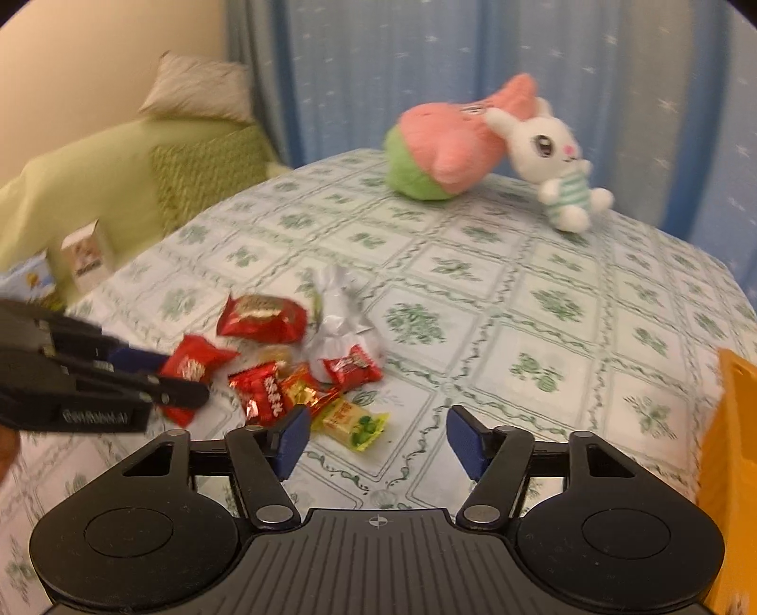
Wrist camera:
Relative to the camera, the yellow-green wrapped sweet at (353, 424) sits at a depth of 196 millimeters.
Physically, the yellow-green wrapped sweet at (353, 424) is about 37 millimeters in length.
